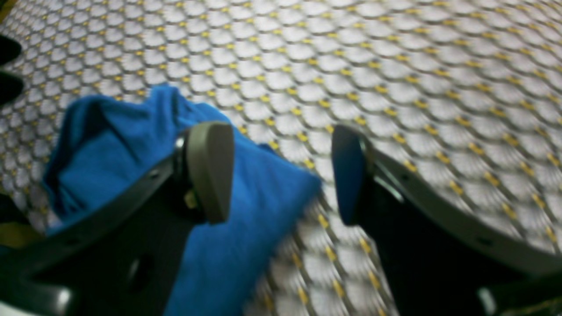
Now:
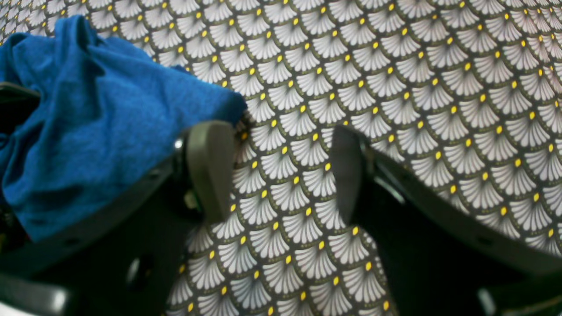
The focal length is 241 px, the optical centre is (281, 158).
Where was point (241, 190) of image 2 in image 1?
[315, 280]
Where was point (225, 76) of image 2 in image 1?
[310, 154]
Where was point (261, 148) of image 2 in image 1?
[341, 238]
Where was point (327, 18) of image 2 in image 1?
[422, 110]
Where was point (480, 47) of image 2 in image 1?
out of view
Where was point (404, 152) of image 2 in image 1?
hidden
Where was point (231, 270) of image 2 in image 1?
out of view
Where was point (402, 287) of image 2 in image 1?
on the gripper
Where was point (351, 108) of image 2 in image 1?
hidden
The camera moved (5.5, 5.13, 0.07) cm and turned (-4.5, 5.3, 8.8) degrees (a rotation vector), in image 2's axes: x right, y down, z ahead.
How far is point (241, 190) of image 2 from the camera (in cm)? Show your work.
In image 1: (315, 280)
Lens distortion: small
Corrected for the turn = (315, 280) rotated by (4.5, -5.3, -8.8) degrees = (308, 251)
Disparity in x = 308 − 241 = 67 px
Pixels from centre = 308 − 281 = 27 px
Depth = (focal length × move right − pixels from centre × move ahead) / disparity = (241 × 5.5 − 27 × 0.07) / 67 = (1325.5 − 1.89) / 67 = 1323.61 / 67 = 19.8 cm
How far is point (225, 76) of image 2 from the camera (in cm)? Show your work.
In image 1: (310, 154)
Lens distortion: small
Corrected for the turn = (310, 154) rotated by (4.5, -5.3, -8.8) degrees = (285, 132)
Disparity in x = 285 − 225 = 60 px
Pixels from centre = 285 − 281 = 4 px
Depth = (focal length × move right − pixels from centre × move ahead) / disparity = (241 × 5.5 − 4 × 0.07) / 60 = (1325.5 − 0.28) / 60 = 1325.22 / 60 = 22.1 cm
